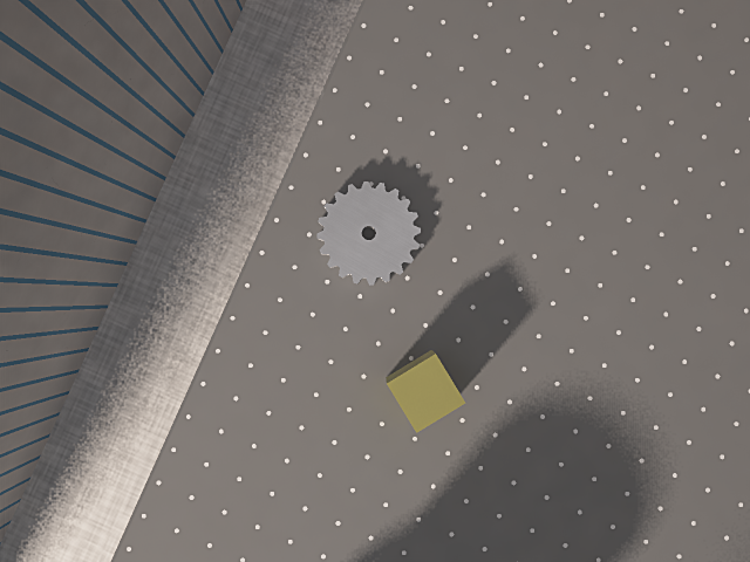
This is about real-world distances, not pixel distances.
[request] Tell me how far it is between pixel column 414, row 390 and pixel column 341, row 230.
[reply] About 91 millimetres.
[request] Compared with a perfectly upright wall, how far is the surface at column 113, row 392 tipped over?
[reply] About 90 degrees.
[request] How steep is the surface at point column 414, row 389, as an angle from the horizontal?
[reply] About 0 degrees.
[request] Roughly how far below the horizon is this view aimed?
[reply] About 89 degrees.
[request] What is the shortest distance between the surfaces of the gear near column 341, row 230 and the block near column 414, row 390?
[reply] About 43 millimetres.
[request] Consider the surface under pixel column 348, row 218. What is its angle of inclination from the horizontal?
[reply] About 0 degrees.
